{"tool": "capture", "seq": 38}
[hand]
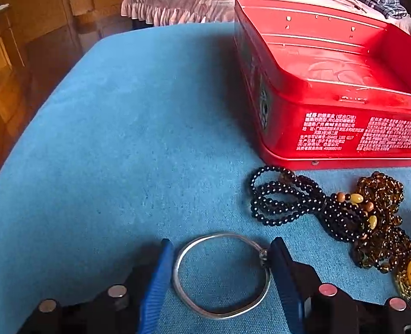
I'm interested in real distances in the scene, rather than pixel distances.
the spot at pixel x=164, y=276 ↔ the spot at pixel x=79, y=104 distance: 20cm.
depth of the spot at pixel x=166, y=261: 10cm.
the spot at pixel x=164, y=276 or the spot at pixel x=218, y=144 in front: The spot at pixel x=164, y=276.
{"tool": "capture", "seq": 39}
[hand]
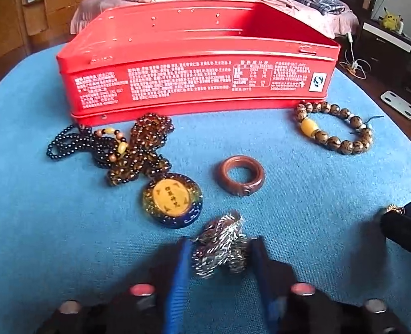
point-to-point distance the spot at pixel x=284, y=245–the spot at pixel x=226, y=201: 4cm.
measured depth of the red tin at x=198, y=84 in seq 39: 19cm.
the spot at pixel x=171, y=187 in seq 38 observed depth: 15cm.
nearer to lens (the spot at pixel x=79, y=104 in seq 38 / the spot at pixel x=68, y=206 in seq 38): The spot at pixel x=68, y=206 in seq 38.
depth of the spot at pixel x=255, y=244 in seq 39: 11cm.
